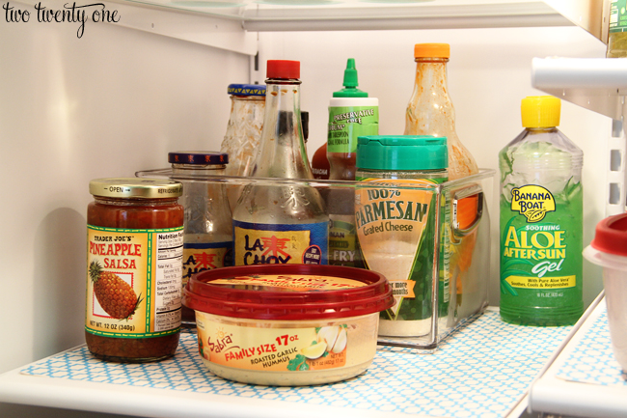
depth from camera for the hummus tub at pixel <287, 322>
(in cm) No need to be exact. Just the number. 70
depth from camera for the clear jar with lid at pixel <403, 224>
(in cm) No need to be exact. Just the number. 79
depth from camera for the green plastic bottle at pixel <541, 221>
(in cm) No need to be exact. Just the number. 86
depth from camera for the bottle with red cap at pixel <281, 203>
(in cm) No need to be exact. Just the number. 83
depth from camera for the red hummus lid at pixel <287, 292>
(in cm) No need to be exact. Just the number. 71
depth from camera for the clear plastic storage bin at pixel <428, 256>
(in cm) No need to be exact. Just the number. 79
